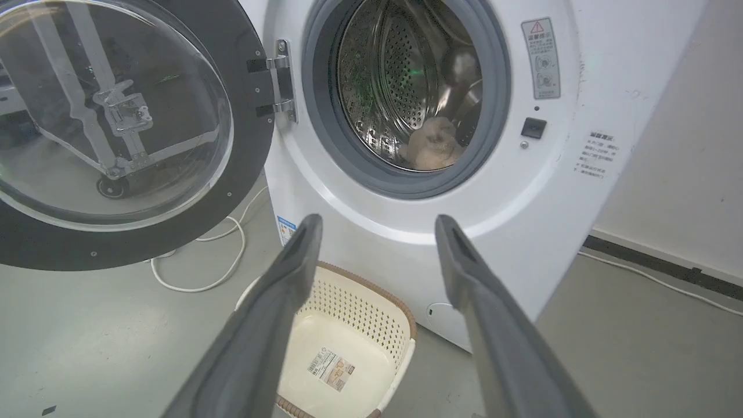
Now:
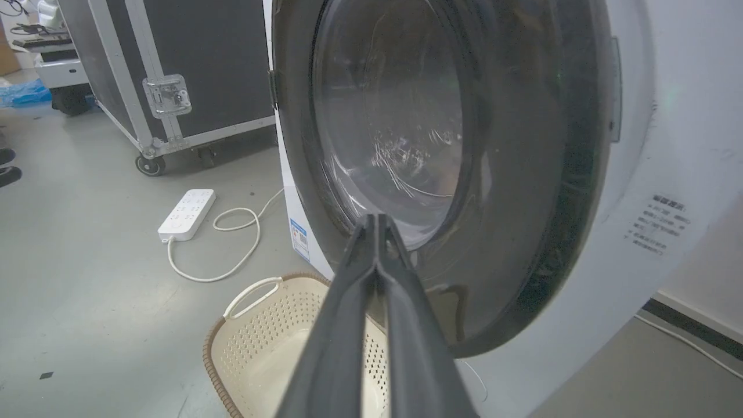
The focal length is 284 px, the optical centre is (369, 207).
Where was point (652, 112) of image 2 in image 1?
[581, 71]
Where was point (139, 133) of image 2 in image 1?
[100, 155]
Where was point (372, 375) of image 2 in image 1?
[380, 343]
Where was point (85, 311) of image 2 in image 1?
[76, 340]
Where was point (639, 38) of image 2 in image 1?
[565, 16]
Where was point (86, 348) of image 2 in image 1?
[87, 375]
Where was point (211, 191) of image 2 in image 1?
hidden
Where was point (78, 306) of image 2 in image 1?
[67, 337]
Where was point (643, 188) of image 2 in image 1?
[582, 128]
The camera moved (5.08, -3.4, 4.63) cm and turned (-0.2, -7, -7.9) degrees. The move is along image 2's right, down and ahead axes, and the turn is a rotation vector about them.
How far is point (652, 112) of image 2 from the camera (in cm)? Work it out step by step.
Same point in image 1: (581, 71)
Lens distortion: too large to triangulate
Estimated depth ≈ 19.5 cm
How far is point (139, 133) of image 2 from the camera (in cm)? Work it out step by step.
Same point in image 1: (100, 155)
Lens distortion: too large to triangulate
Estimated depth ≈ 90.9 cm
